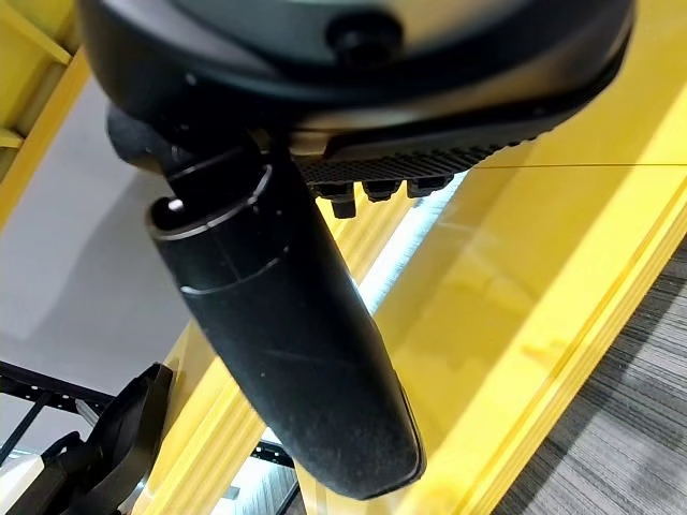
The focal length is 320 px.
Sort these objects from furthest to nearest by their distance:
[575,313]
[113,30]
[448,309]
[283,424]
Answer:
1. [448,309]
2. [575,313]
3. [283,424]
4. [113,30]

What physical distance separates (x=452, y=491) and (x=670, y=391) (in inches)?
13.92

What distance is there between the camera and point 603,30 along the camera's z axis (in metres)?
0.045

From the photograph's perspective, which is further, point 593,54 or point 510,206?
point 510,206

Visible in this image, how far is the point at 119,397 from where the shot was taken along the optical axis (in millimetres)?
493

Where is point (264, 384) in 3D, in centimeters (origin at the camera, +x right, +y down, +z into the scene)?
(-1.5, 2.3, 6.2)

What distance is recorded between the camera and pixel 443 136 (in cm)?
6.2

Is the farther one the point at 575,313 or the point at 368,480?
the point at 575,313

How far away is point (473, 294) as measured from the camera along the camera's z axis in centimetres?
57.3

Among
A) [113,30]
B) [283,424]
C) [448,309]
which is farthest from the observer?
[448,309]

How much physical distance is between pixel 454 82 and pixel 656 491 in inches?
25.68

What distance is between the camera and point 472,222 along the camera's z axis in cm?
65.3

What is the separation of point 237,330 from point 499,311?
21.45 inches

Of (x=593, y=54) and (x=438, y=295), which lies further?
(x=438, y=295)

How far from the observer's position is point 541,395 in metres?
0.427

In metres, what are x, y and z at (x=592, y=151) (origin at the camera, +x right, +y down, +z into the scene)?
(0.415, -0.190, 0.534)

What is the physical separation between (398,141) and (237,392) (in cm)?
25.8

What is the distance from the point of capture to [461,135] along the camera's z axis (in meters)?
0.062

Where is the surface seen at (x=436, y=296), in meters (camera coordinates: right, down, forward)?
(0.186, 0.059, 0.634)

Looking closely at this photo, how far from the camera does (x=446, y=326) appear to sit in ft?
1.916

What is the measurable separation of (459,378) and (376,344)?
51.5cm

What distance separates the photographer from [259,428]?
27.8 cm

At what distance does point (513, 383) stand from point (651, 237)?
26.3 centimetres
